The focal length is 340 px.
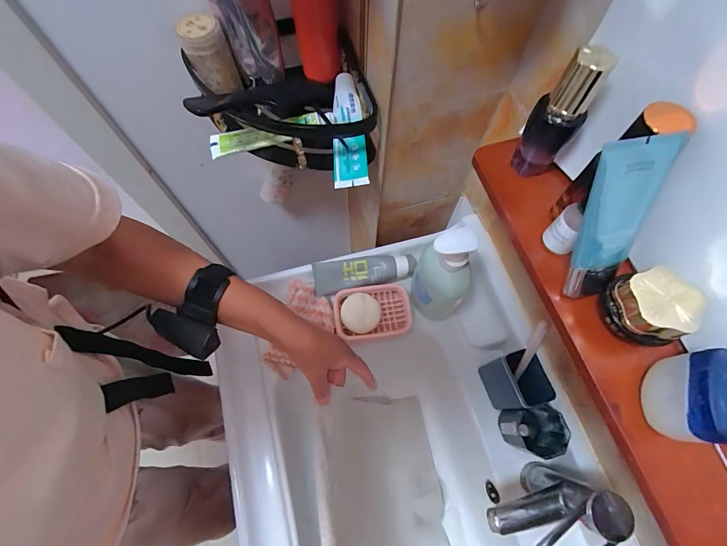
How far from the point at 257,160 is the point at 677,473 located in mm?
774

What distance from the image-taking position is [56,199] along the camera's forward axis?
24.3 centimetres

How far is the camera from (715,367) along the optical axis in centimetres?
21.4

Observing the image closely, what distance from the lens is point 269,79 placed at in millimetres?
489

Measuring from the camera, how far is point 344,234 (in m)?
0.928

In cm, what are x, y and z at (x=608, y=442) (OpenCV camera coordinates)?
(30.3, 20.9, 42.6)

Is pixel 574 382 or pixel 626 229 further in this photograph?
pixel 574 382

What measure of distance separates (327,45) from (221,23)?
0.134 m

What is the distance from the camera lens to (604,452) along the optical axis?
430 millimetres

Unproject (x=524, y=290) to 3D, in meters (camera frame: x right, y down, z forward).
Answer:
(0.247, 0.027, 0.527)

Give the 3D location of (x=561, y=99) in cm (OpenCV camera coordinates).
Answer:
(15.6, -13.6, 27.0)

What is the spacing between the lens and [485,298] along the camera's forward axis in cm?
56.8

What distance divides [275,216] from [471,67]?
1.976 feet

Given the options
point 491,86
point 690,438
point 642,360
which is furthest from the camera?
point 491,86

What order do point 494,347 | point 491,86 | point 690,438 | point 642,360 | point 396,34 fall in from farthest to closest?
1. point 494,347
2. point 491,86
3. point 396,34
4. point 642,360
5. point 690,438

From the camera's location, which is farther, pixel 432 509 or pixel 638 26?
pixel 432 509

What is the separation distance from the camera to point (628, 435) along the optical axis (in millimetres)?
269

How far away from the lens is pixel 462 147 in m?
0.502

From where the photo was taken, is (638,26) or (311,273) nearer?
(638,26)

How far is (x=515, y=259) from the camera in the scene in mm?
529

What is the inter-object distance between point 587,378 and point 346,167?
1.147ft

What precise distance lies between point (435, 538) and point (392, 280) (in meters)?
0.422

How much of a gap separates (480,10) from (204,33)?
1.036 feet
